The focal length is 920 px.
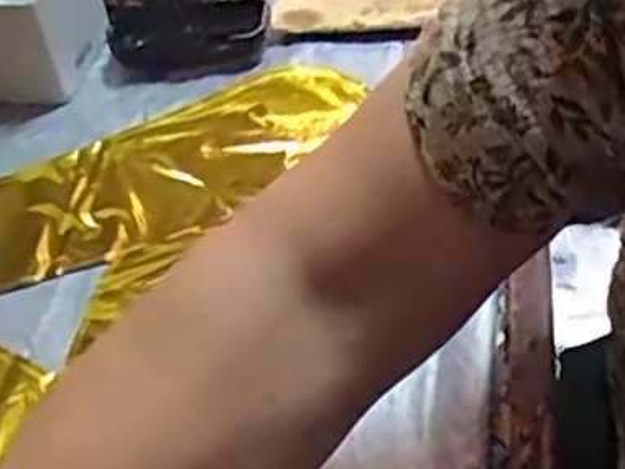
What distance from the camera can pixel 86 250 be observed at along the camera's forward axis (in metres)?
0.53

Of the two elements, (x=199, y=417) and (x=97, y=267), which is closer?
(x=199, y=417)

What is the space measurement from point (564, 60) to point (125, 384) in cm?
16.5

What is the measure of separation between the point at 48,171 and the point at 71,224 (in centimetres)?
5.6

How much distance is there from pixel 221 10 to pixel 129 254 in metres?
0.23

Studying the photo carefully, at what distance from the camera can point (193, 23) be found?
26.10 inches

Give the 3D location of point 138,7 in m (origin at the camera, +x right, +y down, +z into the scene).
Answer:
(-0.125, -0.165, 0.670)

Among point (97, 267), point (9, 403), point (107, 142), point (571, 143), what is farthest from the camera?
point (107, 142)

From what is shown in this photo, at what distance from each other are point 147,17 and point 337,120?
18.3 centimetres

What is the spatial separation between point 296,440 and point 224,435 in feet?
0.10

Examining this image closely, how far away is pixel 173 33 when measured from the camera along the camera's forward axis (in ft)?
2.17

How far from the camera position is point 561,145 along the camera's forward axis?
273 mm

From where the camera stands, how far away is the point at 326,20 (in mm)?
650

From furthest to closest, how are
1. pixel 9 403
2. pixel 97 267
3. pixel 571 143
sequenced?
pixel 97 267 > pixel 9 403 > pixel 571 143

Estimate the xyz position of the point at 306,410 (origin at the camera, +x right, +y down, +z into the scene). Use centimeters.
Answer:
(-0.2, 5.8, 30.9)

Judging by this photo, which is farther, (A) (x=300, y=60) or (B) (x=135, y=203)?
(A) (x=300, y=60)

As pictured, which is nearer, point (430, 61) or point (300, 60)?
point (430, 61)

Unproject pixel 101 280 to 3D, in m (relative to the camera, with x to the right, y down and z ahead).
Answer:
(-0.114, 0.025, 0.505)

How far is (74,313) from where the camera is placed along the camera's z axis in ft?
1.63

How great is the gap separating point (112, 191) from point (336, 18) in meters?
0.21

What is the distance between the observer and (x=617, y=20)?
25.2 cm

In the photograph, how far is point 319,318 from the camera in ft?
1.00

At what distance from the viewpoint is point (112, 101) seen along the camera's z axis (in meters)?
0.63
